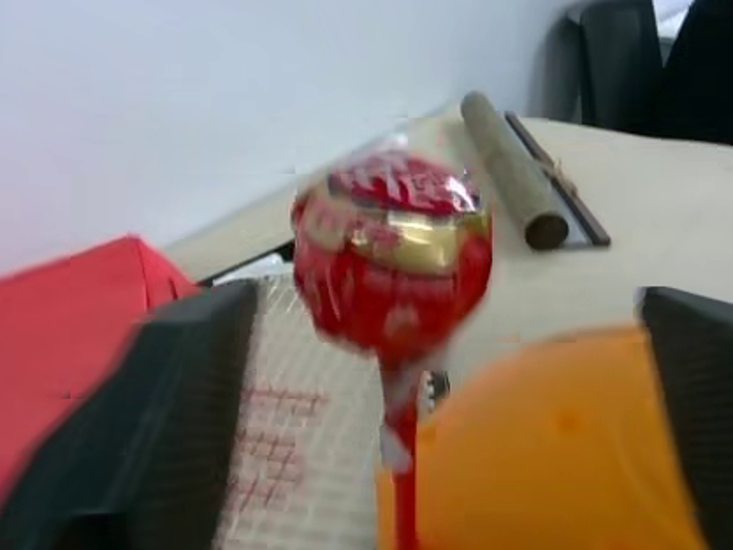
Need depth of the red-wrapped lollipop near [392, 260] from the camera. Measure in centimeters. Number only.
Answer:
9.6
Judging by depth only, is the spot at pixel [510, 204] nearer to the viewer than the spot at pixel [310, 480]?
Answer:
No
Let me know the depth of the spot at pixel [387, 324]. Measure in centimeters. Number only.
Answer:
10.0
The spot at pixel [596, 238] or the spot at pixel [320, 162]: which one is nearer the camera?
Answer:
spot at pixel [596, 238]
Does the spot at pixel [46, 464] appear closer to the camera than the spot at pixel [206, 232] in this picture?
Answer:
Yes
